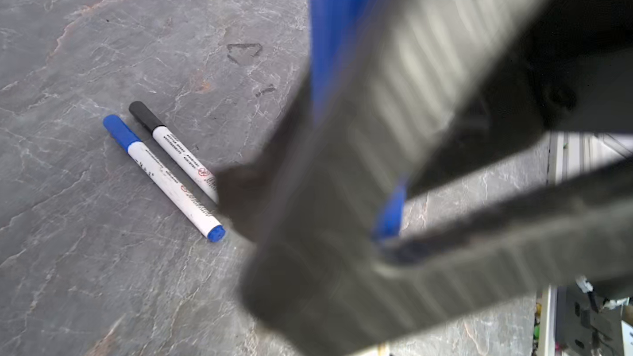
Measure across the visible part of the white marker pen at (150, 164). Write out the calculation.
Real span ≈ 14.1 cm
Opposite edges: (105, 117), (221, 238)
Span in the image = sqrt((221 - 105)^2 + (238 - 117)^2) = 168 px
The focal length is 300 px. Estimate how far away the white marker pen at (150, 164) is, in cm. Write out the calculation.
Depth = focal length * real span / span in the image = 300 * 14.1 / 168 = 25.2 cm
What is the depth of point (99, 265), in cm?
20.7
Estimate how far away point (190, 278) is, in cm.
22.1
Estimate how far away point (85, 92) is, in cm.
26.8
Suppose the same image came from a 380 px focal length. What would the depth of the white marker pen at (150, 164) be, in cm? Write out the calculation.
Depth = focal length * real span / span in the image = 380 * 14.1 / 168 = 31.9 cm
